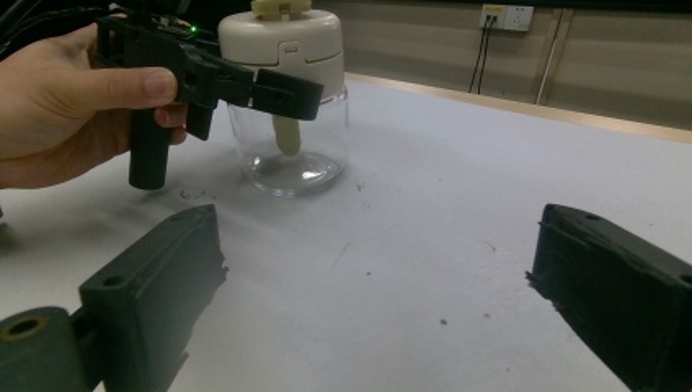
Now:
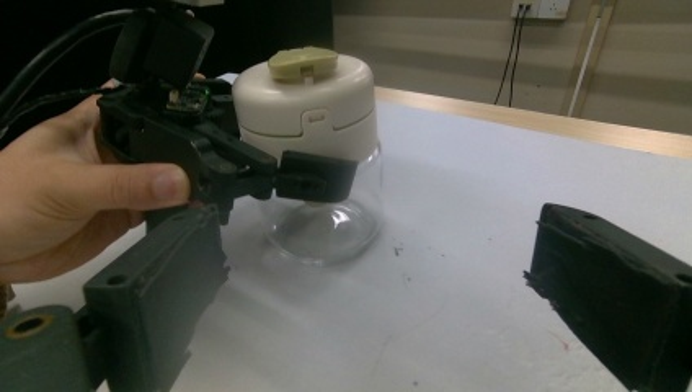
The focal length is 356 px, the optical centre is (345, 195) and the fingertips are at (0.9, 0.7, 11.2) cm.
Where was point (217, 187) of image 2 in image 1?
[202, 81]
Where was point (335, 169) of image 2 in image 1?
[304, 86]
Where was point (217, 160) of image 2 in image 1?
[203, 61]
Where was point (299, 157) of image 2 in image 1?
[273, 73]
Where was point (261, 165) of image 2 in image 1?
[240, 74]
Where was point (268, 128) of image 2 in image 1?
[248, 57]
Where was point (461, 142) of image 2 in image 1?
[423, 113]
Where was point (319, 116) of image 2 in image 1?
[293, 48]
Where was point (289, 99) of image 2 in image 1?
[268, 31]
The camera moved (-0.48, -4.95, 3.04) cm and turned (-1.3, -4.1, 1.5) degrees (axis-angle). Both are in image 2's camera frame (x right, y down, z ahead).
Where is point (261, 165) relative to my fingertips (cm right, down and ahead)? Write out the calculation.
Same point in image 1: (240, 74)
Lens distortion: small
With the camera's turn undone = (240, 74) rotated by (1.3, 4.1, -1.5) degrees = (263, 70)
Shift in y = 70 - 165 = -95 px
Pixels from centre = 70 - 195 = -125 px
Depth = (focal length * move down - pixels from centre * move ahead) / shift = (356 * (-4.95) - (-125) * 3.04) / (-95) = (-1762.2 - (-380)) / (-95) = -1382.2 / (-95) = 14.5 cm
Right of the camera = (x - centre x) * depth / focal length = (261 - 345) * 14.5 / 356 = -3.4 cm
Down from the camera = (y - centre y) * depth / focal length = (165 - 195) * 14.5 / 356 = -1.2 cm
From the fingertips = (right, down, depth) - fingertips = (-3.4, -1.2, 14.5) - (0.9, 0.7, 11.2) = (-4.3, -1.9, 3.3) cm
If I closed now, would that point be between the fingertips? no
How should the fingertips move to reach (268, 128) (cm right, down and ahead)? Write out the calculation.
Same point in image 1: (248, 57)
Lens distortion: small
With the camera's turn undone = (248, 57) rotated by (1.3, 4.1, -1.5) degrees = (271, 52)
Shift in y = 52 - 128 = -76 px
Pixels from centre = 52 - 195 = -143 px
Depth = (focal length * move down - pixels from centre * move ahead) / shift = (356 * (-4.95) - (-143) * 3.04) / (-76) = (-1762.2 - (-434.72)) / (-76) = -1327.48 / (-76) = 17.5 cm
Right of the camera = (x - centre x) * depth / focal length = (268 - 345) * 17.5 / 356 = -3.8 cm
Down from the camera = (y - centre y) * depth / focal length = (128 - 195) * 17.5 / 356 = -3.3 cm
From the fingertips = (right, down, depth) - fingertips = (-3.8, -3.3, 17.5) - (0.9, 0.7, 11.2) = (-4.7, -4.0, 6.3) cm
If I closed now, would that point be between the fingertips? no
